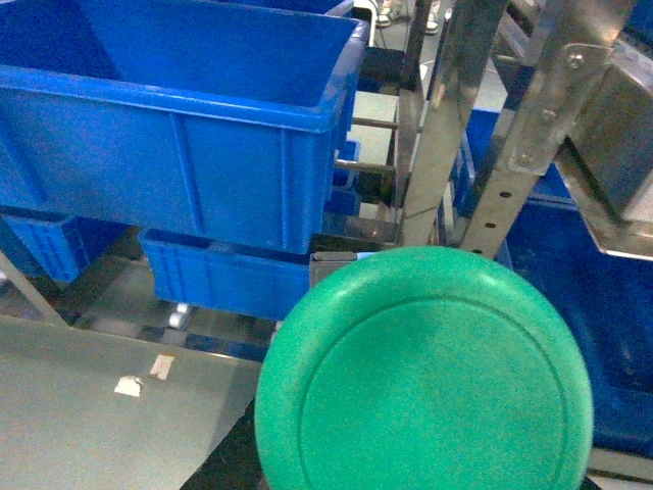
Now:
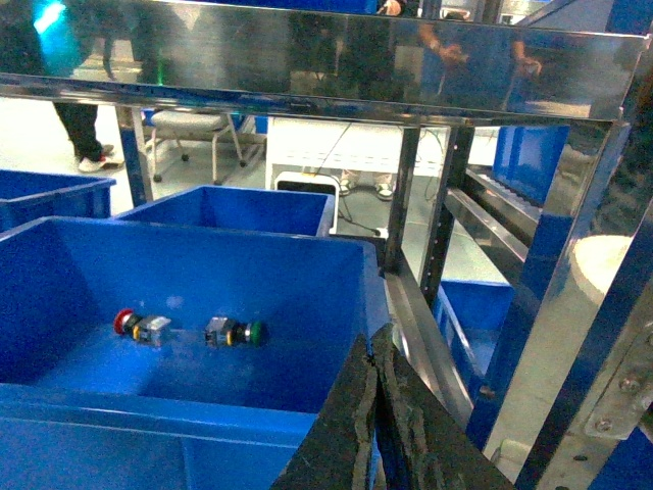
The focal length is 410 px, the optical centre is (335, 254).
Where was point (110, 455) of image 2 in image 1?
[121, 129]
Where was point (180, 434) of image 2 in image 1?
[164, 101]
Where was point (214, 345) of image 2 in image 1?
hidden
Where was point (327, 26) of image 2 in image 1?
out of view
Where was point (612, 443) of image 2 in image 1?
[532, 179]
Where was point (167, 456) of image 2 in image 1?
[161, 130]
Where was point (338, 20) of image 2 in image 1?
out of view
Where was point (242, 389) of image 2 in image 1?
hidden
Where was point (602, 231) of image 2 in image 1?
out of view
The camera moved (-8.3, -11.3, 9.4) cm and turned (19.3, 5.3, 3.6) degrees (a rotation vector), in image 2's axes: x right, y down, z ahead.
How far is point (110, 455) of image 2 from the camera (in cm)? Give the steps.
In image 1: (121, 129)
Lens distortion: small
Without the rotation = (121, 129) rotated by (-19.3, -5.3, -3.6) degrees = (76, 283)
Disparity in y = 283 − 455 = -172 px
Pixels from centre = 283 − 254 = 29 px
Depth = (focal length × move down − pixels from centre × move ahead) ÷ disparity = (410 × (-11.3) − 29 × 9.4) ÷ (-172) = (-4633 − 272.6) ÷ (-172) = -4905.6 ÷ (-172) = 28.5 cm
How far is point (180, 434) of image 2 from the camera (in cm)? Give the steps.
In image 1: (164, 101)
Lens distortion: small
Without the rotation = (164, 101) rotated by (-19.3, -5.3, -3.6) degrees = (125, 254)
Disparity in y = 254 − 434 = -180 px
Pixels from centre = 254 − 254 = 0 px
Depth = (focal length × move down − pixels from centre × move ahead) ÷ disparity = (410 × (-11.3) − 0 × 9.4) ÷ (-180) = (-4633 − 0) ÷ (-180) = -4633 ÷ (-180) = 25.7 cm
